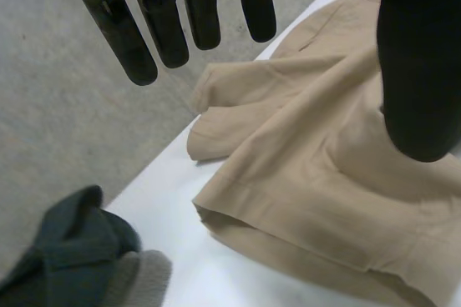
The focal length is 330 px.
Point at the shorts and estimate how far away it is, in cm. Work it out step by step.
Pixel: (64, 259)
Opposite edges: (30, 246), (105, 300)
Apparent size = √((105 − 30)² + (300 − 246)²) = 92 px
True size ≈ 8.3 cm
Depth = focal length × true size ÷ apparent size = 330 × 8.3 ÷ 92 = 29.8 cm
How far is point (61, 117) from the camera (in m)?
0.600
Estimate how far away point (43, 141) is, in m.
0.590
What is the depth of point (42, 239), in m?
0.342
